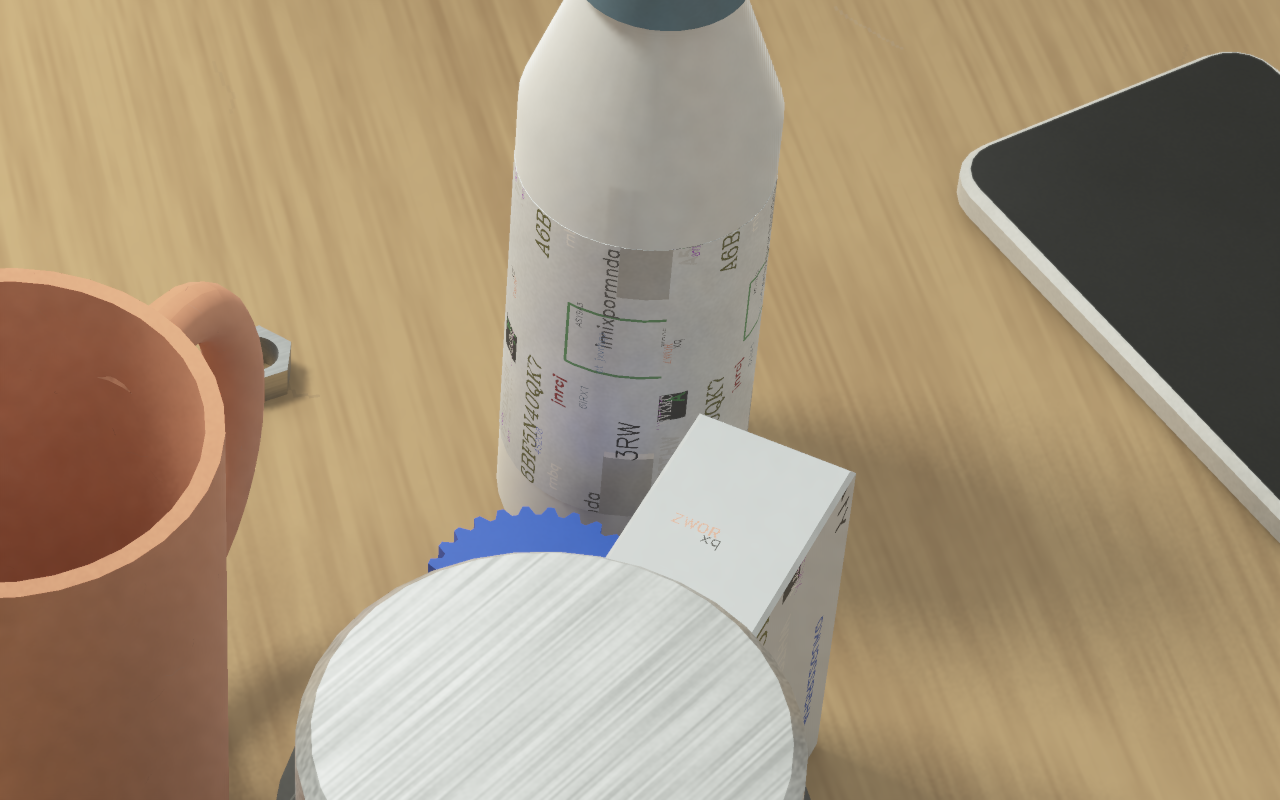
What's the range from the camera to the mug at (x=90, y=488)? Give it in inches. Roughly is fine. 28 inches
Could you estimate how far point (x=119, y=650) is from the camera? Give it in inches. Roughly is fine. 25 inches
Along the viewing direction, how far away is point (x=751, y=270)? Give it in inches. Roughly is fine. 29 inches
